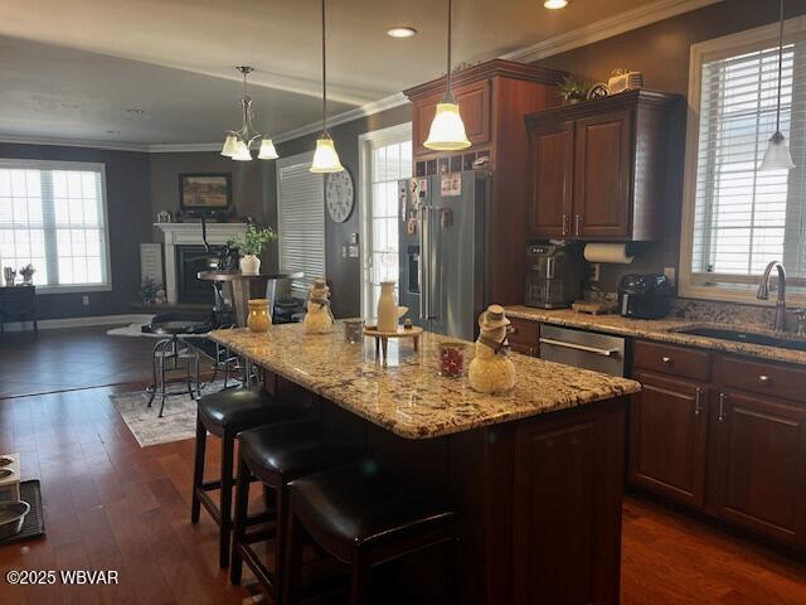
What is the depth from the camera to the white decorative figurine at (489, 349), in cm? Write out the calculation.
Opposite edges: (493, 304), (492, 394)
True span parallel to the image plane ~ 26.9 cm
Span in pixels = sqrt((493 - 492)**2 + (394 - 304)**2) = 90 px
Focal length ~ 620 px
Depth = focal length * true span / span in pixels = 620 * 26.9 / 90 = 185.3 cm
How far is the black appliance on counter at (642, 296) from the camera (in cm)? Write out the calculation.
Opposite edges: (618, 296), (672, 296)
True span parallel to the image plane ~ 30.3 cm
Span in pixels = 672 - 618 = 54 px
Depth = focal length * true span / span in pixels = 620 * 30.3 / 54 = 347.9 cm
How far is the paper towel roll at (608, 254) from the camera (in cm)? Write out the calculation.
Opposite edges: (583, 255), (633, 256)
True span parallel to the image plane ~ 29.7 cm
Span in pixels = sqrt((633 - 583)**2 + (256 - 255)**2) = 50 px
Depth = focal length * true span / span in pixels = 620 * 29.7 / 50 = 368.3 cm
